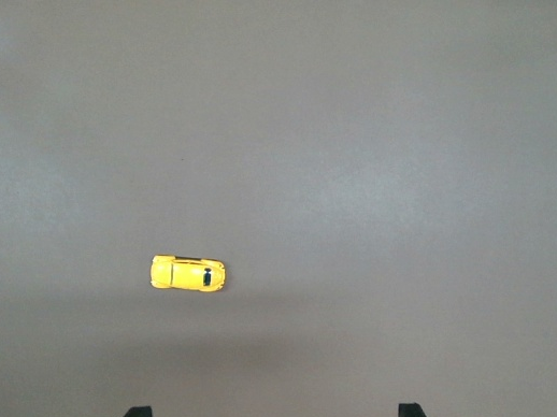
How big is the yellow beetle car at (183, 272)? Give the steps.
Real span: about 10.3 cm
Edge pixels: (150, 270), (224, 276)
Span in pixels = sqrt((224 - 150)^2 + (276 - 270)^2) = 74 px
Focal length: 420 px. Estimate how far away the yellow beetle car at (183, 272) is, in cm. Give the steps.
Distance = focal length * real span / span in pixels = 420 * 10.3 / 74 = 58.5 cm
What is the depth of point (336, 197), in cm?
60.4
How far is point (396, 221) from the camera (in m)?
0.606
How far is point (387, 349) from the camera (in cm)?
61.7
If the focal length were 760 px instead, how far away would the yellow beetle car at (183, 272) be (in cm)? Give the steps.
Distance = focal length * real span / span in pixels = 760 * 10.3 / 74 = 105.8 cm
